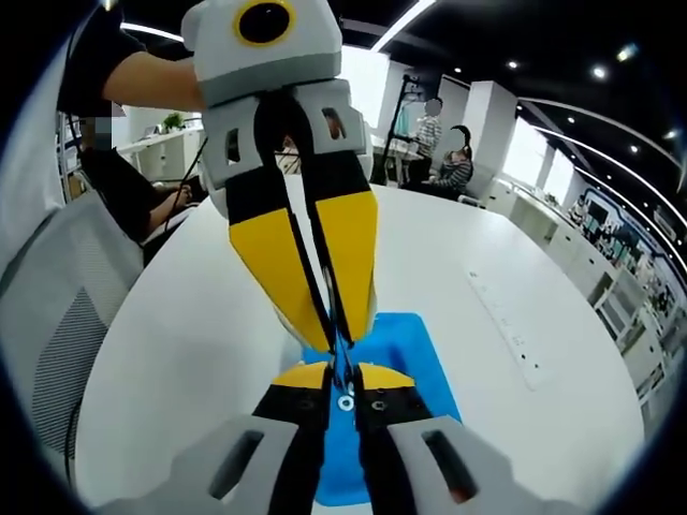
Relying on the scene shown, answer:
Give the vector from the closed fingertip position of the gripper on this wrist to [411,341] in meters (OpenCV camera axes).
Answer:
(0.067, 0.023, 0.099)

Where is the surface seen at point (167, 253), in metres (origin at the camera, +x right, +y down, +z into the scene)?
(-0.297, -0.014, 0.297)

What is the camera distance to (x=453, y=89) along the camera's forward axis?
314.3 centimetres

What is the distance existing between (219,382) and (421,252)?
1.325 ft

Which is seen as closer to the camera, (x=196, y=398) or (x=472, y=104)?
(x=196, y=398)

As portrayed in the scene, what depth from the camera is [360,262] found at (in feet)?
0.237

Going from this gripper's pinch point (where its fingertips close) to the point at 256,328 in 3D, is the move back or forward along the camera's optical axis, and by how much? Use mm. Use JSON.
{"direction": "forward", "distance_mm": 109}

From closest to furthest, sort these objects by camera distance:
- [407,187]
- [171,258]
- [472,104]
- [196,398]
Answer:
[196,398], [171,258], [407,187], [472,104]

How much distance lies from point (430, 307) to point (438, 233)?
0.912ft

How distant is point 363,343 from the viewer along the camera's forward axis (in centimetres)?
23.5

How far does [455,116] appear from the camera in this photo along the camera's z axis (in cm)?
346.8

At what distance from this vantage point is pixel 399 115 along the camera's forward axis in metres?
1.564

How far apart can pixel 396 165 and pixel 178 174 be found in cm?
294.7

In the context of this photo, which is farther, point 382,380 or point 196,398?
point 196,398

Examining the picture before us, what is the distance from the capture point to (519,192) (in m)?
2.246

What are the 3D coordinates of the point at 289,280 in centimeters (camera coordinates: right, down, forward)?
(-1.7, 0.6, 6.9)

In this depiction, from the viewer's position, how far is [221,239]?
354 mm

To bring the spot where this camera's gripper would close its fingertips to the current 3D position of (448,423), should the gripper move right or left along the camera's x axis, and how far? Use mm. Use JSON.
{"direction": "right", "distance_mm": 28}

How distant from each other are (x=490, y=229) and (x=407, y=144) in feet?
5.435

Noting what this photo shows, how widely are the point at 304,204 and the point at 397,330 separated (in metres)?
0.388

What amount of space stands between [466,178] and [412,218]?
65.49 inches

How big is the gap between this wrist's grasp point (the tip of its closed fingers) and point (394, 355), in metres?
0.129

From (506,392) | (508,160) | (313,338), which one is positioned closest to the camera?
(313,338)

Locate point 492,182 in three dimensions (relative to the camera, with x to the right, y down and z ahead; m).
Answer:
(2.307, -1.241, 2.851)

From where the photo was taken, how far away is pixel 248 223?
0.232 feet

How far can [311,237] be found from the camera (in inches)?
15.99

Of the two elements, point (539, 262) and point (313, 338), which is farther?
point (539, 262)
